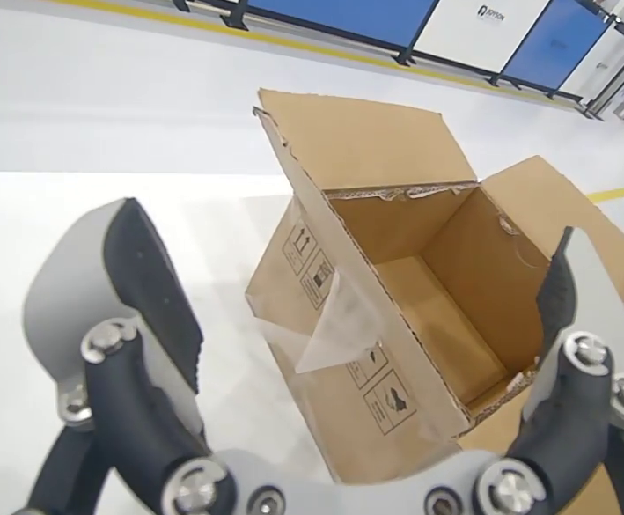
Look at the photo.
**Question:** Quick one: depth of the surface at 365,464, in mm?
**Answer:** 355mm or so.

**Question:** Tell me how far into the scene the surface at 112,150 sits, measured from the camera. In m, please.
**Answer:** I'd say 1.373m.

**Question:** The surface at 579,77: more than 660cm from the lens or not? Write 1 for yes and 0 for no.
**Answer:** 0

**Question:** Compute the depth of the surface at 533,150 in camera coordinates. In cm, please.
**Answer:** Maybe 308.5cm.

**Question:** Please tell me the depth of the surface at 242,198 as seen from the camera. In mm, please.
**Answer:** Roughly 588mm.

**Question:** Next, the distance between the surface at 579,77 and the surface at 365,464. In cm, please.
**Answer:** ~560.6cm

